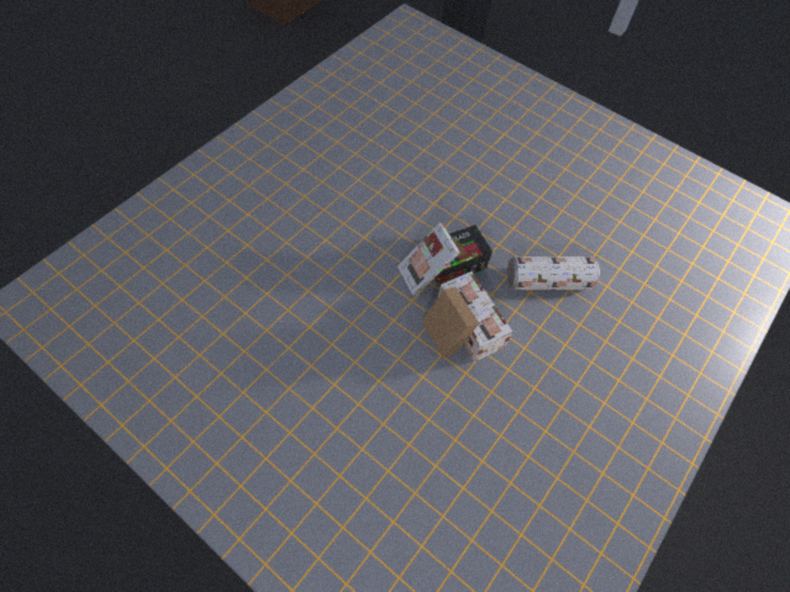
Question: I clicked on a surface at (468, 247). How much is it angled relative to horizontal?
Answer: Approximately 0 deg.

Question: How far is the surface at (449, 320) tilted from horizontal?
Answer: Approximately 69 deg.

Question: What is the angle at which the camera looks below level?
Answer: Approximately 59 deg.

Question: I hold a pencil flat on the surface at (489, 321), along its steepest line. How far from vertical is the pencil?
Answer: Approximately 90 deg.

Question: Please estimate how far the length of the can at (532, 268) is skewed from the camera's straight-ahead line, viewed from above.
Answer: Approximately 84 deg.

